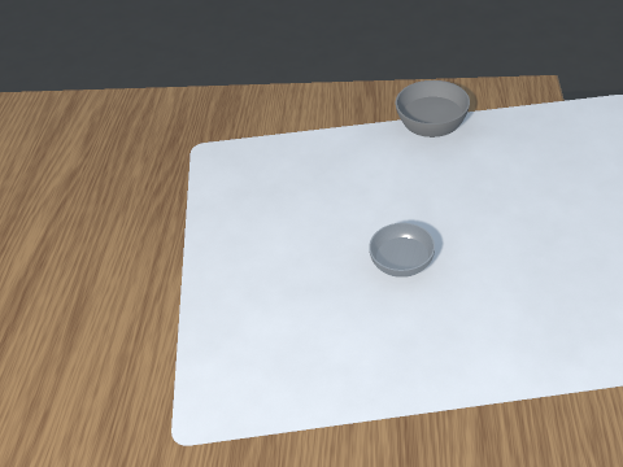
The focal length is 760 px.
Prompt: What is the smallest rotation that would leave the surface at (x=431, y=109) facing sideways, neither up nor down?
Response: 90°

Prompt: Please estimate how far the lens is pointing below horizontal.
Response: 45°

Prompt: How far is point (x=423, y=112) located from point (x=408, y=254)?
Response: 0.180m

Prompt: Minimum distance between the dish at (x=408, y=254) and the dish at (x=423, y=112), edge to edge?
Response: 0.120m

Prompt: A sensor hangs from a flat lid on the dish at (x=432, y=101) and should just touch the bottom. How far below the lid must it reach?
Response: 0.015m

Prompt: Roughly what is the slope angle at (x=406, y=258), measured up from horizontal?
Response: 0°

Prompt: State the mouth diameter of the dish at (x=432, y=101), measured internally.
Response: 0.065m

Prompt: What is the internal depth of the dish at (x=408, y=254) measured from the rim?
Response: 0.012m

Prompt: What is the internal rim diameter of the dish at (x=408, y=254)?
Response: 0.048m

